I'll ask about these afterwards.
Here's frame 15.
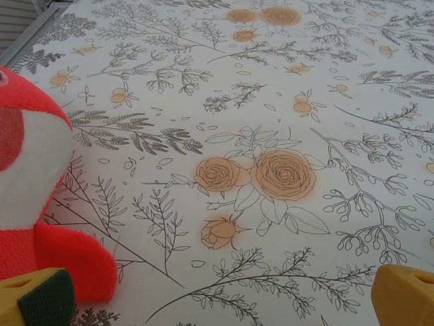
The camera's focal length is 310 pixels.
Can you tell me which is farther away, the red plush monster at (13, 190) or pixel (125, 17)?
Pixel (125, 17).
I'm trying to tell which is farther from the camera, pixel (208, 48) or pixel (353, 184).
Pixel (208, 48).
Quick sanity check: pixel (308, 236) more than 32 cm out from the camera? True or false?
False.
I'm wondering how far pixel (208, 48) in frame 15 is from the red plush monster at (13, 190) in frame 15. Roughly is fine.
~21 cm.
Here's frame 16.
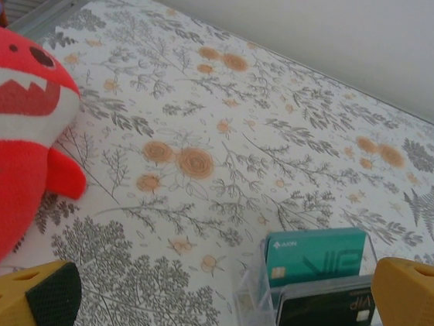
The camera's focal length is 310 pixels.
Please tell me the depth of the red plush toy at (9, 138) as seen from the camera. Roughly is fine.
~21 cm.
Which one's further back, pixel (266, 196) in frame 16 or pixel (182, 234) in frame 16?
Pixel (266, 196) in frame 16.
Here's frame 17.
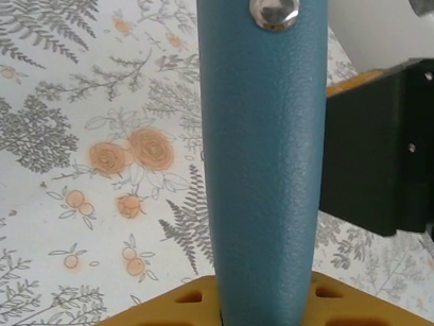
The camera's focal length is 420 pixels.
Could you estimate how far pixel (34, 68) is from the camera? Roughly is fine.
~32 cm.
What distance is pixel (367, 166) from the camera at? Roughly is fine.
~14 cm.
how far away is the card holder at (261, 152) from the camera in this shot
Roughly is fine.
~6 cm.
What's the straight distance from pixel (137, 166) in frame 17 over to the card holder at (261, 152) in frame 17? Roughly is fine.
~28 cm.
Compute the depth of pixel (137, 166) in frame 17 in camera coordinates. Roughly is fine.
~33 cm.
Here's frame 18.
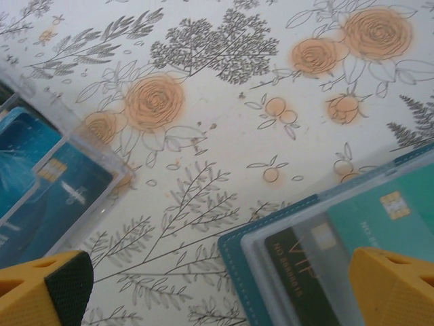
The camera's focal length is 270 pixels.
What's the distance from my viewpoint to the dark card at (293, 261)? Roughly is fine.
~13 cm.
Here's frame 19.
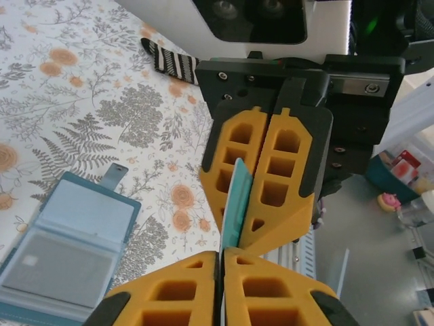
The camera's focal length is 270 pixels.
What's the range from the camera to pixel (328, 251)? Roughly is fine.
~53 cm.
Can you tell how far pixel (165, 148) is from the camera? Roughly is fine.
~45 cm.
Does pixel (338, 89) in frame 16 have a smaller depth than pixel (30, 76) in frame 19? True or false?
False.
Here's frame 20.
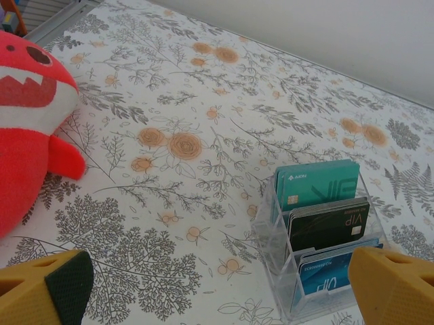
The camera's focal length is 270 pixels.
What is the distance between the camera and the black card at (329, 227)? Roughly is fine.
~24 cm.
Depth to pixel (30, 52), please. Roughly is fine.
~23 cm.
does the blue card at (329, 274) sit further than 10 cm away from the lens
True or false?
True.
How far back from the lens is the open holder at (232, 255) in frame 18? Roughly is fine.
~14 cm.
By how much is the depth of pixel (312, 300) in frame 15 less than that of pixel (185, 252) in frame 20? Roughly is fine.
10 cm.
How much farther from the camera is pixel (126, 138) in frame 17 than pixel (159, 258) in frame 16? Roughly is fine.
8 cm.
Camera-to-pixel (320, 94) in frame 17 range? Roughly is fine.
~6 cm.
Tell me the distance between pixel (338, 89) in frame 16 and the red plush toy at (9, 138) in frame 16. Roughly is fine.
~46 cm.
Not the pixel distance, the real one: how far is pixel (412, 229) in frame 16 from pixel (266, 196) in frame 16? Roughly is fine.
~19 cm.
